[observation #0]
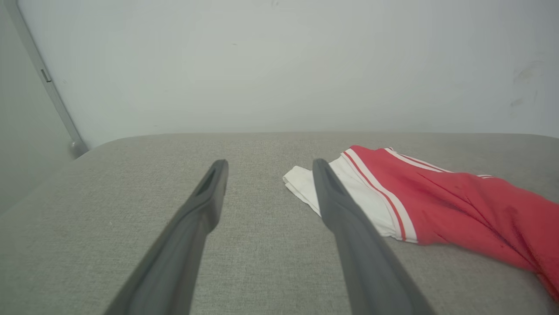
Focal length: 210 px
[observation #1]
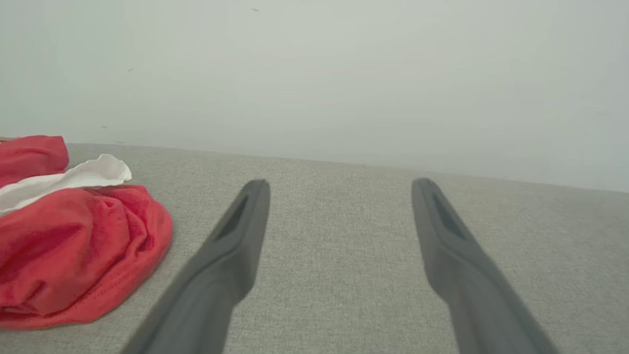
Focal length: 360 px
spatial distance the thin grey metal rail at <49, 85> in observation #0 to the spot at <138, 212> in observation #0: 65.6 centimeters.
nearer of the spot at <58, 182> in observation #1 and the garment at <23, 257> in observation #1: The garment at <23, 257> in observation #1.
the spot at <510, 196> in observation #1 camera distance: 42.3 centimeters.
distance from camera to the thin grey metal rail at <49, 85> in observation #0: 59.2 centimeters.
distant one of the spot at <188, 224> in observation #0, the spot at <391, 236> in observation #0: The spot at <391, 236> in observation #0.
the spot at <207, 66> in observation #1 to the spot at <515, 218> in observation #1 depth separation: 24.6 centimeters.
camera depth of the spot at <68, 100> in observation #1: 67.2 centimeters.
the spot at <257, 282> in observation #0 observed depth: 18.7 centimeters.
